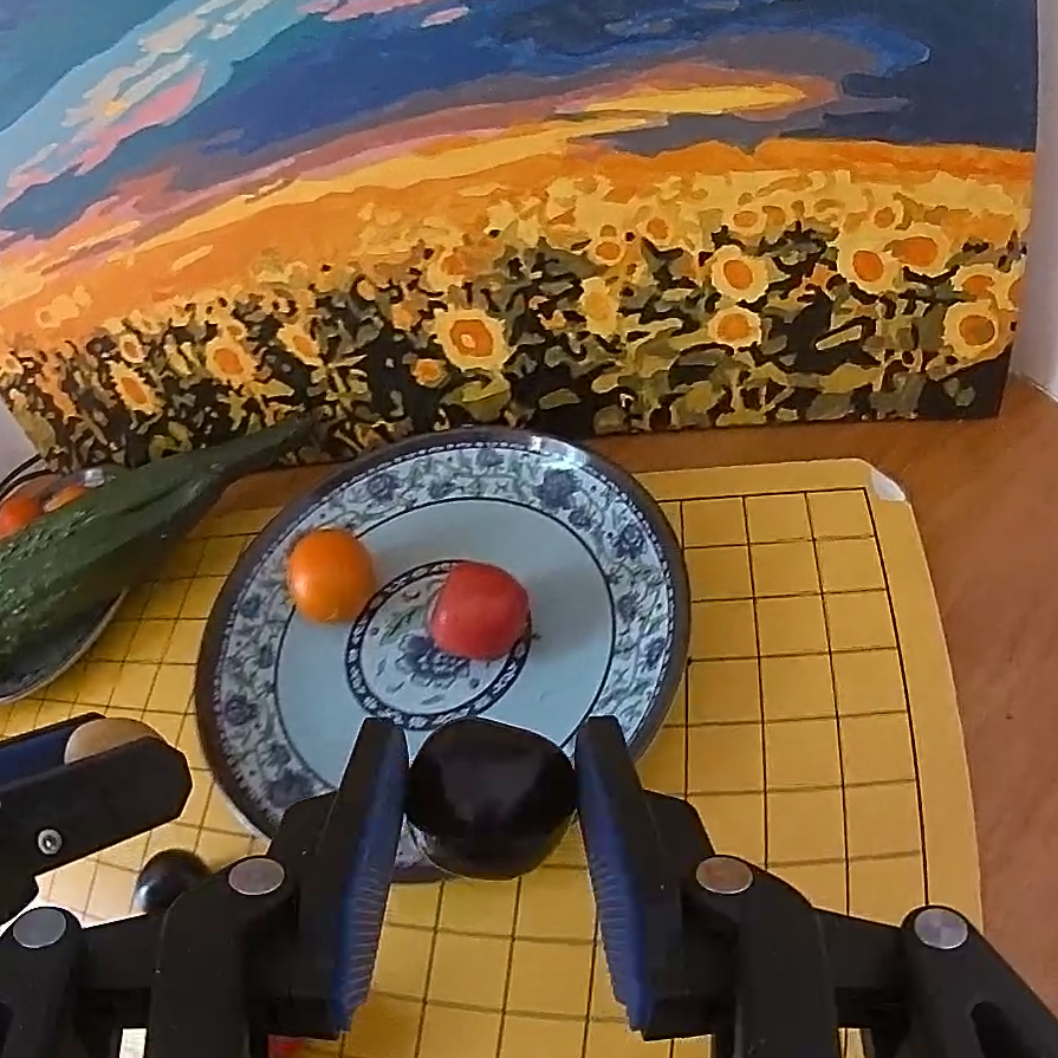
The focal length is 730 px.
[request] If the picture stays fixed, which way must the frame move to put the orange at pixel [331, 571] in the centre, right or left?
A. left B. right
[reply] A
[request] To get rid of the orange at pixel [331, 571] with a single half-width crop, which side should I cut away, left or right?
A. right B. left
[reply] B
